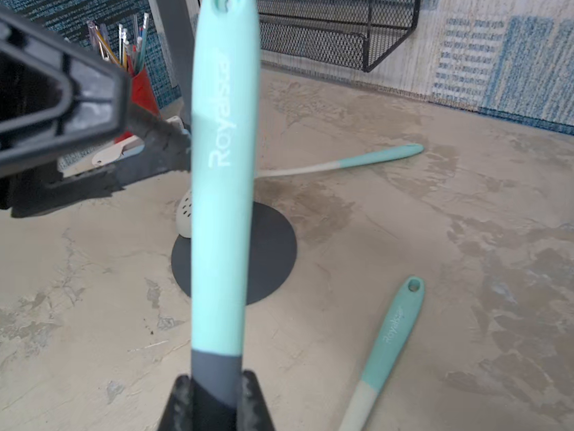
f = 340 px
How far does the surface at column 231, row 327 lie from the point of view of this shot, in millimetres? 86 millimetres
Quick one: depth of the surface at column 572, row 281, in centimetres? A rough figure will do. 35 centimetres
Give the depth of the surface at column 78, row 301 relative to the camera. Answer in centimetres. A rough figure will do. 35 centimetres
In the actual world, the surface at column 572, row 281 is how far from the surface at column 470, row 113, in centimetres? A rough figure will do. 27 centimetres
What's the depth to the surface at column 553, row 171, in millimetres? 439 millimetres
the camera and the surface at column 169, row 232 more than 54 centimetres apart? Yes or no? no
